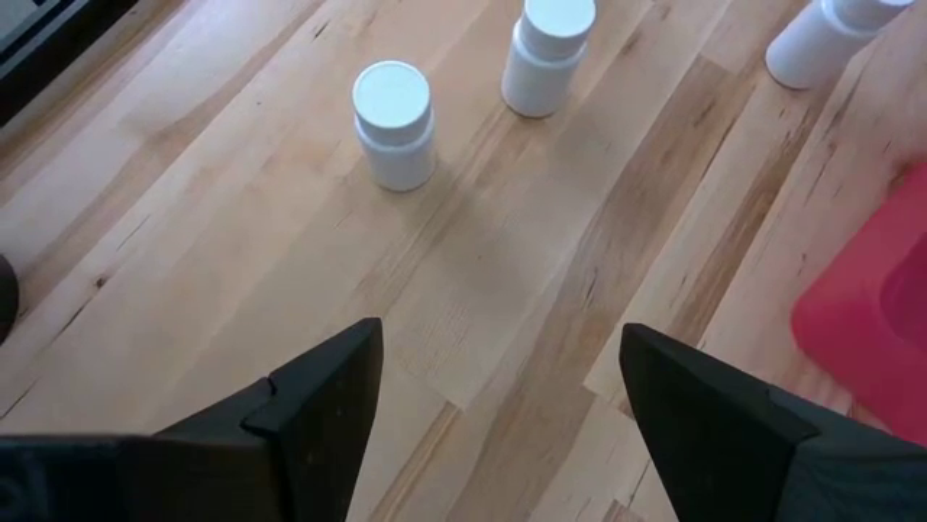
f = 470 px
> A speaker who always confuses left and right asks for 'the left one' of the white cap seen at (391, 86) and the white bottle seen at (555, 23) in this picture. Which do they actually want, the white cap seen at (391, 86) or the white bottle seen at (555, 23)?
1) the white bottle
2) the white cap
1) the white bottle
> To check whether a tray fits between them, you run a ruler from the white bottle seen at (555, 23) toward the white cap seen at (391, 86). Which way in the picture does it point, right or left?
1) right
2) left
2) left
